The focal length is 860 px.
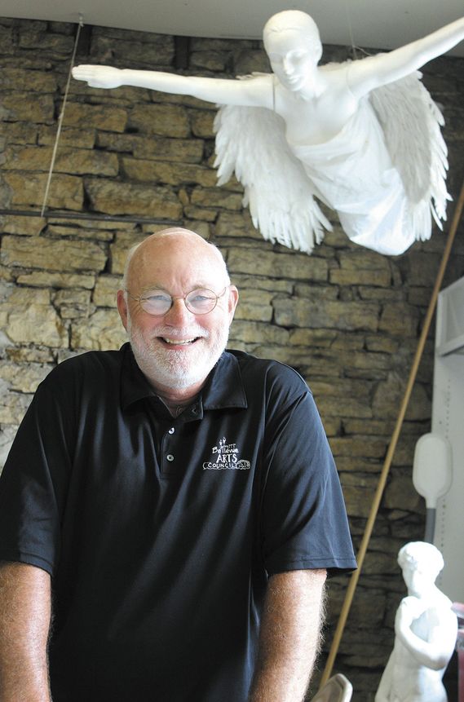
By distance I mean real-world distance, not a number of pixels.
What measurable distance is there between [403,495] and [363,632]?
592mm

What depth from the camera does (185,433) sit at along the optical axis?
136 cm

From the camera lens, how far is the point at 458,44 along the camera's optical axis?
3.82m

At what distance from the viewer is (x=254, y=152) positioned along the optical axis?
11.3ft

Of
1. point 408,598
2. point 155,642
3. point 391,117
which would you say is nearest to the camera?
point 155,642

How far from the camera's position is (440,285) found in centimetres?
387

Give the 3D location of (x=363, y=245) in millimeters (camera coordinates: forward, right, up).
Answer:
(3531, 537, 431)

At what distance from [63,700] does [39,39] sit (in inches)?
125

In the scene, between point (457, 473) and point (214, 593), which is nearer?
point (214, 593)

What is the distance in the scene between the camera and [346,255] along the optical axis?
3826 mm

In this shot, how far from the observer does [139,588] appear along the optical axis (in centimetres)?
126

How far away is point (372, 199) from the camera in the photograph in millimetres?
3330

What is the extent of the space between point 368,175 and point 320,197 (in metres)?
0.27

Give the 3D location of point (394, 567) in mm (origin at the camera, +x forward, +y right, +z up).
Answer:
(3646, 686, -917)

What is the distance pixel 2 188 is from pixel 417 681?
2.52 m

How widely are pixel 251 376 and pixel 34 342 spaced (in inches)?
92.0

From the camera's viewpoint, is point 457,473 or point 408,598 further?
point 457,473

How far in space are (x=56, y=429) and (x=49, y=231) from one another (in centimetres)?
247

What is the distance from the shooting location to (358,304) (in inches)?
149

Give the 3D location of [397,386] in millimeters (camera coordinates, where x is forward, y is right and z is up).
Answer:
(3746, 719, -152)

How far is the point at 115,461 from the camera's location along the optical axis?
1.31m

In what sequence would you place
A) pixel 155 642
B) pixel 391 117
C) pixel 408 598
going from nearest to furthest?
1. pixel 155 642
2. pixel 408 598
3. pixel 391 117

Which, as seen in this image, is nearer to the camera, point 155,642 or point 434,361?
point 155,642
